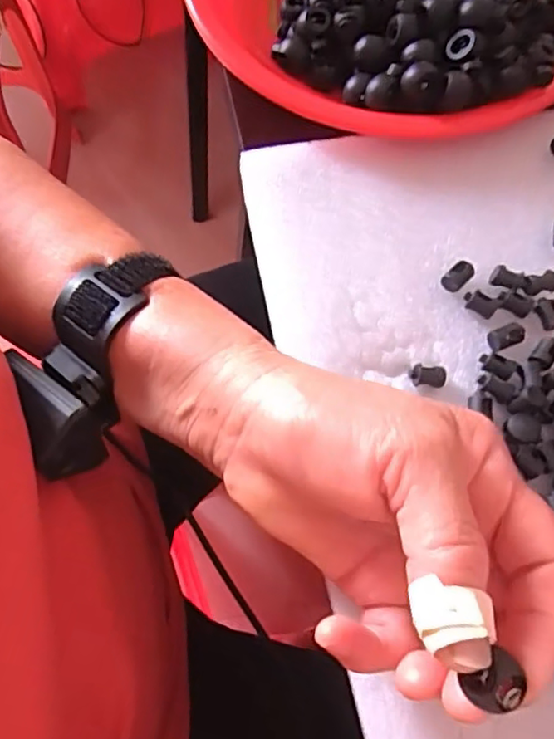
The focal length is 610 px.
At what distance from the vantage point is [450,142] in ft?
1.041

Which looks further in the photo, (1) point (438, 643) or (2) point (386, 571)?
(2) point (386, 571)

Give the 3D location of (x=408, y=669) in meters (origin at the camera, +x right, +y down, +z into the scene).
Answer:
(0.040, 0.099, 0.201)

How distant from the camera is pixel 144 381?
0.247m

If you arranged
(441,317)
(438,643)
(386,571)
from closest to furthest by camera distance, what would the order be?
(438,643) < (386,571) < (441,317)

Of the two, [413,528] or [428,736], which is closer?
[413,528]

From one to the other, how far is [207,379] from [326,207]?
4.76 inches

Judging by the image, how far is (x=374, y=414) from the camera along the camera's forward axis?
0.667 ft

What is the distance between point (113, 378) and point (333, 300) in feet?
0.354

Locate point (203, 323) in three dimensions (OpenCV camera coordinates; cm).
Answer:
(-3.2, -1.7, 24.4)

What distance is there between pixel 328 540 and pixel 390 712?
7.1 centimetres

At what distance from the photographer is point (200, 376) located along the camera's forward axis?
0.234 m

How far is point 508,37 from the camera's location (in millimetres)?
319

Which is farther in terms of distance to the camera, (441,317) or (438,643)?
(441,317)

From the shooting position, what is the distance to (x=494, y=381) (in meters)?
0.281

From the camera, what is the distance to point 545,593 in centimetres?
19.7

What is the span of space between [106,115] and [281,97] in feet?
3.347

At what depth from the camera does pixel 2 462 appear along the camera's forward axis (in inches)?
8.02

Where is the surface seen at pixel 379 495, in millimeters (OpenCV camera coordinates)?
(30, 41, 196)

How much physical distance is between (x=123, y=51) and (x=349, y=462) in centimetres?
106.2

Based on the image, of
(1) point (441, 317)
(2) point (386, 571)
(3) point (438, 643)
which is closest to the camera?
(3) point (438, 643)

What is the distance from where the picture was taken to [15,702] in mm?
179

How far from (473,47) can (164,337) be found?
0.207 metres
